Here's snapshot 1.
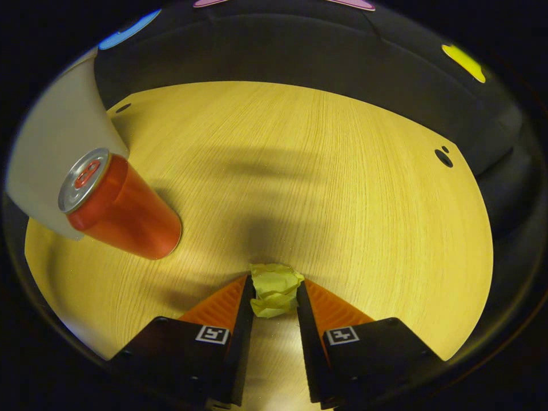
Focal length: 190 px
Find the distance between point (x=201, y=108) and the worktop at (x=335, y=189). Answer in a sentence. Point (x=201, y=108) and the worktop at (x=335, y=189) are 28.0 centimetres apart.
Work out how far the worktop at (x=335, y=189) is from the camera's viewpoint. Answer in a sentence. The distance between the lens and the worktop at (x=335, y=189) is 19.1 centimetres.
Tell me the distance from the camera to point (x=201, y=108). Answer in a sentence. Point (x=201, y=108) lies at roughly 27.2 centimetres from the camera.
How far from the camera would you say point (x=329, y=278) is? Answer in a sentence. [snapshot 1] By my estimate, point (x=329, y=278) is 14.6 centimetres from the camera.
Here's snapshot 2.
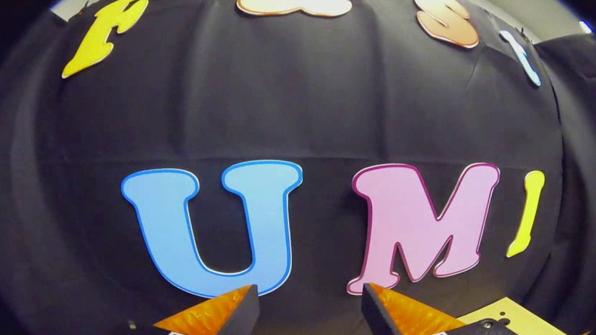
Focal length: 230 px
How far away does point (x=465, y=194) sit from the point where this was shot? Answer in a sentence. The z-distance from the camera to point (x=465, y=194) is 38.3 centimetres.
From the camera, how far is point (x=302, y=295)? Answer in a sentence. Point (x=302, y=295) sits 38.7 centimetres from the camera.
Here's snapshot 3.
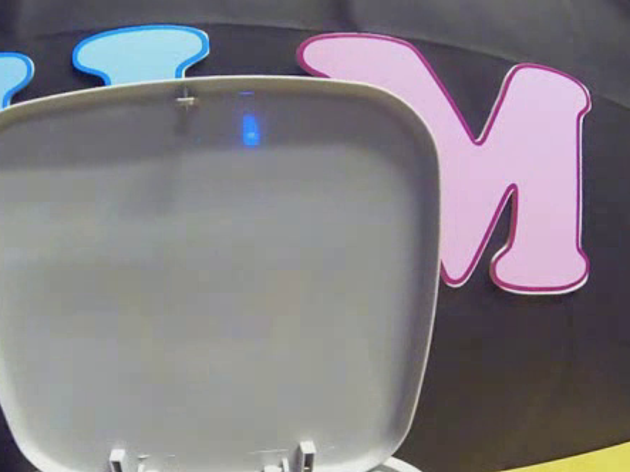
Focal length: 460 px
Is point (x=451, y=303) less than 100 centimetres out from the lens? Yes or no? Yes
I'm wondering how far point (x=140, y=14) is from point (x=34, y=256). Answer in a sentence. The vector from point (x=34, y=256) to point (x=140, y=14) has a length of 37.1 centimetres.
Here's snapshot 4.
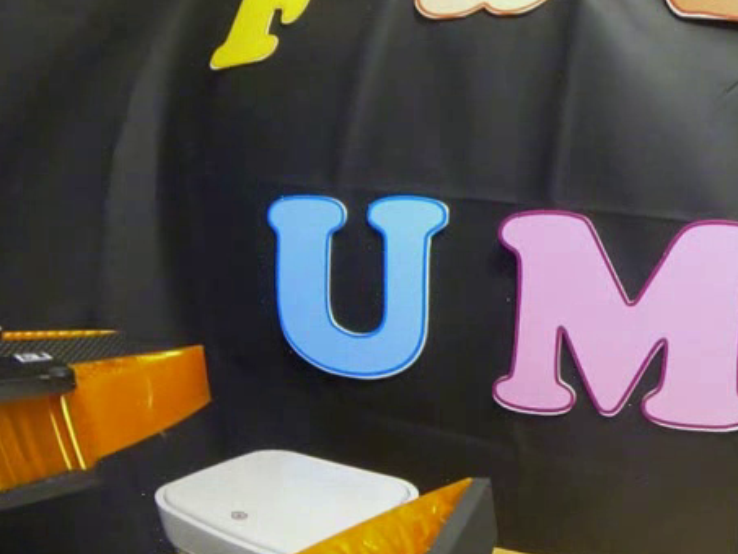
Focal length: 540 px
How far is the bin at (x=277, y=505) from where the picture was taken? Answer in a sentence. The camera sees the bin at (x=277, y=505) at a depth of 46.7 centimetres.
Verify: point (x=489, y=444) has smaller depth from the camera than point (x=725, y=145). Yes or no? No
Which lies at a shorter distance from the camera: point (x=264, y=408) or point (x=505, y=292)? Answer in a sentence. In the depth comparison of point (x=264, y=408) and point (x=505, y=292), the closer one is point (x=505, y=292).
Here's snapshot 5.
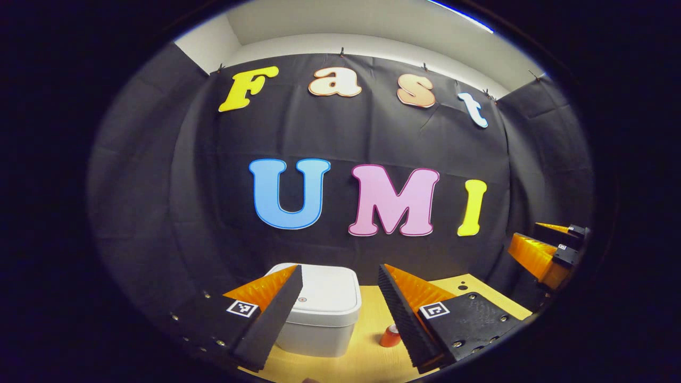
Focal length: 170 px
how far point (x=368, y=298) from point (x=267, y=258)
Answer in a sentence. The distance separating point (x=368, y=298) and point (x=267, y=258) is roughly 49.4 centimetres.
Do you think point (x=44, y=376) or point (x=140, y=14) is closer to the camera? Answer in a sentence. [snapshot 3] Between point (x=44, y=376) and point (x=140, y=14), the one that comes first in depth is point (x=44, y=376).
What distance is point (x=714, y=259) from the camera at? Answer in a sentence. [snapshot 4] Along the camera's viewing axis, point (x=714, y=259) is 54.6 centimetres out.
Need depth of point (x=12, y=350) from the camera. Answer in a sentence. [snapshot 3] The distance between the lens and point (x=12, y=350) is 14.6 centimetres.
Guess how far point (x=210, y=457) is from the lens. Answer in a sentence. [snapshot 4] Relative to the camera, point (x=210, y=457) sits at a depth of 91.5 centimetres.
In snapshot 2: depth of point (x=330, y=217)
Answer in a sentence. The camera is separated from point (x=330, y=217) by 37.8 centimetres.
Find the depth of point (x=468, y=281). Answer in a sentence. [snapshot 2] By my estimate, point (x=468, y=281) is 40.6 centimetres from the camera.
